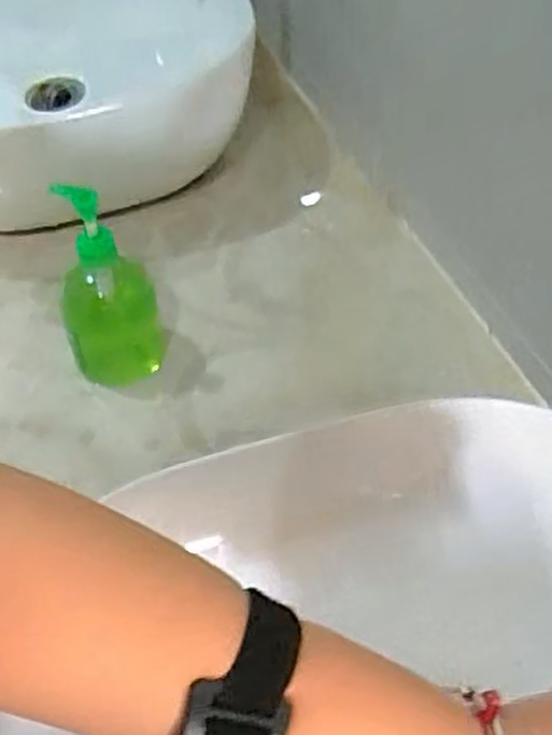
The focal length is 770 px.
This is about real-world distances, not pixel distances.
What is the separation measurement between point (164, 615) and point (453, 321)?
50.3 centimetres

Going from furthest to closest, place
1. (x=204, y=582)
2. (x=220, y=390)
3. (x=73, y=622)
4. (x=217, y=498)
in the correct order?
(x=220, y=390), (x=217, y=498), (x=204, y=582), (x=73, y=622)

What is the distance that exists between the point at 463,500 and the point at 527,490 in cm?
3.7

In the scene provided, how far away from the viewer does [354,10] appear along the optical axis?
0.896 meters

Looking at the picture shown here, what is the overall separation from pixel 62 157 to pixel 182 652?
0.562 m

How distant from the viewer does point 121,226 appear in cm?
79.8

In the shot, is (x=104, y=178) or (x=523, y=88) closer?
(x=104, y=178)

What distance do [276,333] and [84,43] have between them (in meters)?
0.529

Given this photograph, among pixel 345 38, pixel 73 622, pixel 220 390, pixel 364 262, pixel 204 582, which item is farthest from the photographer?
pixel 345 38

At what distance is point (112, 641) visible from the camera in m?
0.232

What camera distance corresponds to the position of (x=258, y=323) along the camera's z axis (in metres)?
0.703

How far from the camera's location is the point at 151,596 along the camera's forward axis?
241 mm

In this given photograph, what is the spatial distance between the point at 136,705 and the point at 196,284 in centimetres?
53.1

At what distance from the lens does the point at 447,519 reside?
48.6cm

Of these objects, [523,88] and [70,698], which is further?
[523,88]

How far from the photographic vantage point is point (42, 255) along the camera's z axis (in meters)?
0.775

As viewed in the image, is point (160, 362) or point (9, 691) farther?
point (160, 362)

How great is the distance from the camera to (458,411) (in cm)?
46.7

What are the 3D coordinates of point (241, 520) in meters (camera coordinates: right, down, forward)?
(-0.022, 0.096, 0.462)

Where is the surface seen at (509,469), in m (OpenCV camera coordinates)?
(0.137, 0.065, 0.470)

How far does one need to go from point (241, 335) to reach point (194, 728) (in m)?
0.482

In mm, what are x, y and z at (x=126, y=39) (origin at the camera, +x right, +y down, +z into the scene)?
(-186, -385, 982)

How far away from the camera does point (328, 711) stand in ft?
0.819
